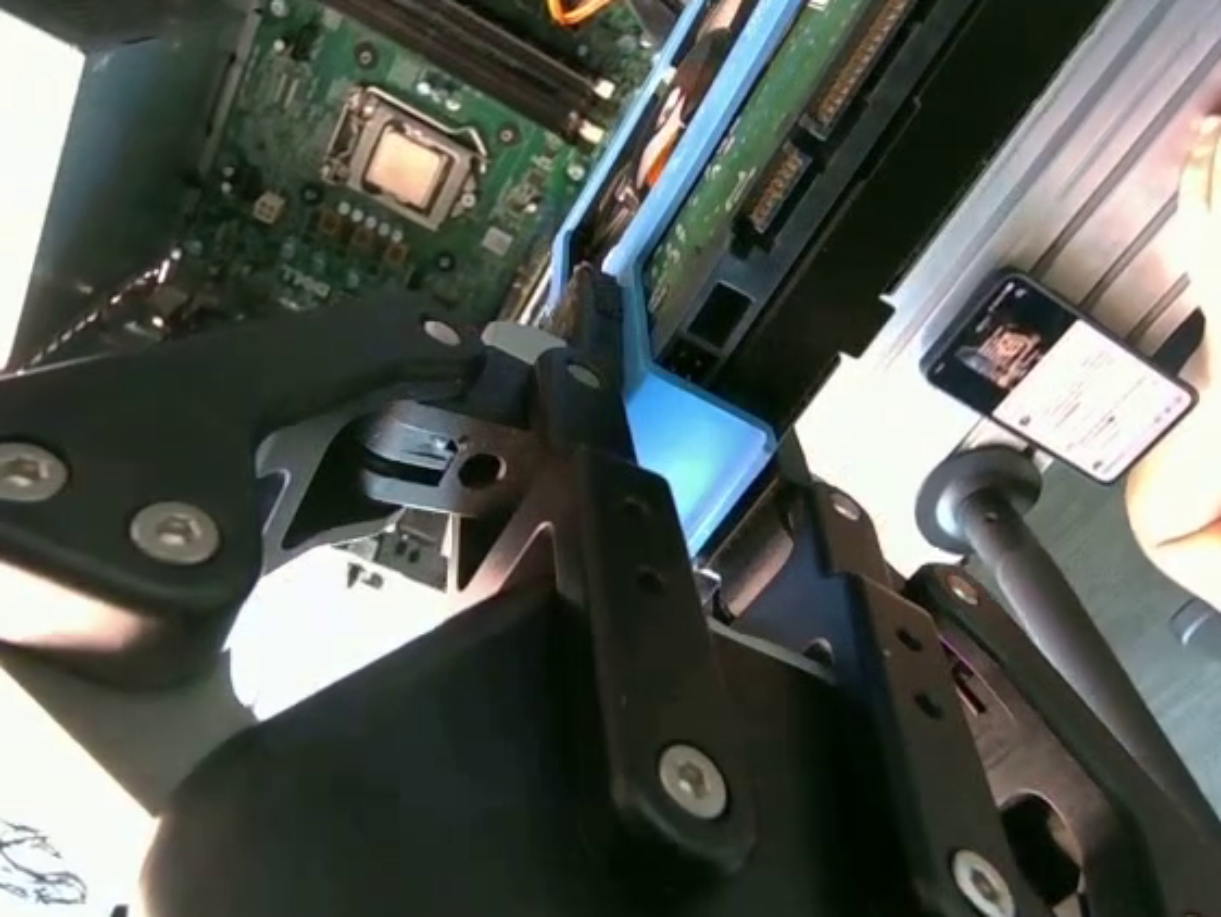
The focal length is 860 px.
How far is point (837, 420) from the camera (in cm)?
52.5
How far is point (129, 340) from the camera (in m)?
0.41
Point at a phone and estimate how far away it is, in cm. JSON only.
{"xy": [1063, 370], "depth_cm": 49.9}
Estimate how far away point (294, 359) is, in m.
0.09
